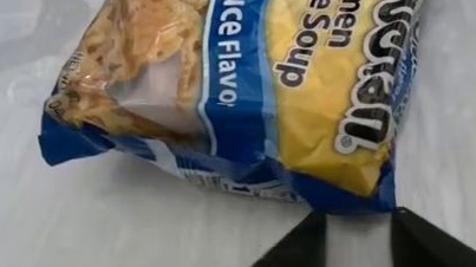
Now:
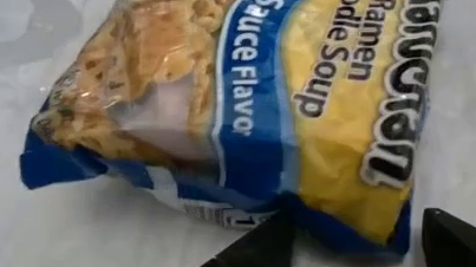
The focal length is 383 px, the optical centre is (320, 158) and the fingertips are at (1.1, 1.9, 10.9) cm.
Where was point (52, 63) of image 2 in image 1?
[63, 55]
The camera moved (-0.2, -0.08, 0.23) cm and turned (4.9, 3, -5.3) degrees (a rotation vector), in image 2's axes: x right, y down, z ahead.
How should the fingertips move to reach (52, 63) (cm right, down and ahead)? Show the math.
Match in image 1: (63, 55)
Lens distortion: small
Corrected for the turn = (63, 55) rotated by (-4.9, -3, 5.3) degrees = (48, 62)
Disparity in x = 48 - 52 = -4 px, too small to triangulate
Depth ~ 14.8 cm
Right of the camera ~ -10.5 cm
Down from the camera ~ -3.8 cm
From the fingertips = (right, down, depth) - fingertips = (-10.5, -3.8, 14.8) - (1.1, 1.9, 10.9) = (-11.6, -5.7, 3.9) cm
Would closing now pinch that exact spot? no
